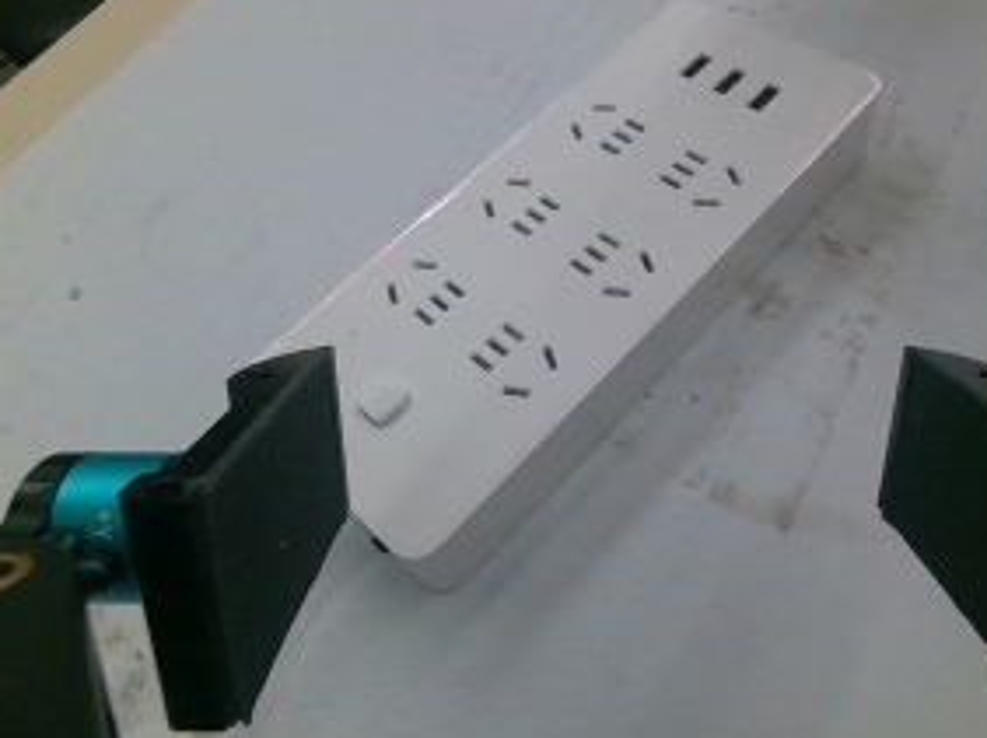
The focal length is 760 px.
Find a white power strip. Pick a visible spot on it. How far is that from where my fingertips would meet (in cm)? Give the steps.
Where the fingertips would meet: pixel (615, 428), depth ~ 11.2 cm
White power strip: pixel (512, 323), depth ~ 21.8 cm
Ahead = object depth - fingertip depth = 21.8 - 11.2 = 10.6 cm
Right of the fingertips ~ -1.9 cm
Down from the fingertips ~ -2.4 cm
Distance = sqrt(ahead**2 + right**2 + down**2) = sqrt(10.6**2 + (-1.9)**2 + (-2.4)**2) = 11.0 cm
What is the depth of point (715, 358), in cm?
23.5
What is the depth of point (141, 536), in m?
0.071
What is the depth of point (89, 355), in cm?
27.6
